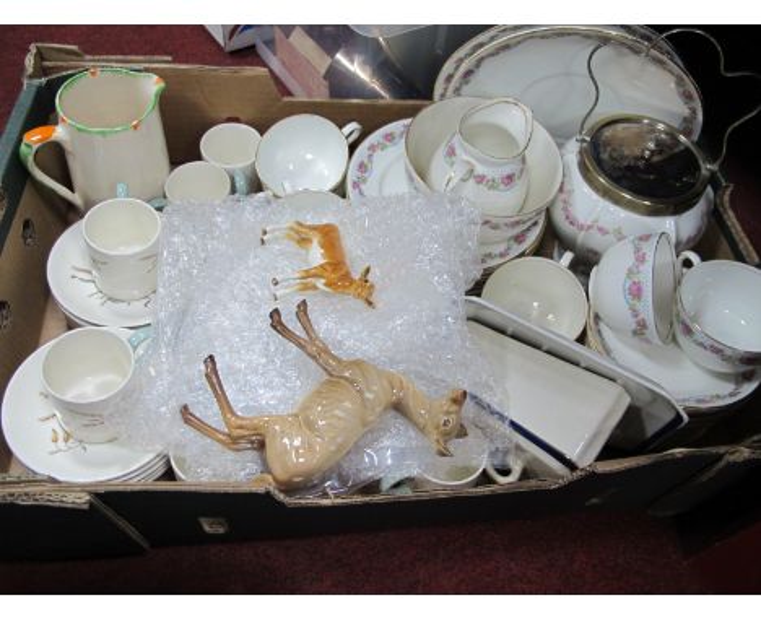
Work out whether the white serving plate located at 568,78 or the white rectangular dish located at 639,389 is the more distant one. Answer in a sentence.
It's the white serving plate.
Depth estimate for the reclining fawn figurine located at 327,413, please. Tell me briefly.
Roughly 77.7 centimetres.
How far is the white rectangular dish located at 639,389 to the white serving plate located at 568,78? Tell me briefly.
Around 30.8 centimetres.
Depth estimate for the silver teapot lid located at 643,165, please. Answer in a sentence.
It's roughly 92.4 centimetres from the lens.
Depth of the point at 506,111 from the viewer? Answer in a sentence.
Its depth is about 91.9 centimetres.
Distance between the silver teapot lid located at 643,165 and the reclining fawn figurine located at 327,413 please
Answer in a sentence.
The distance is about 35.8 centimetres.
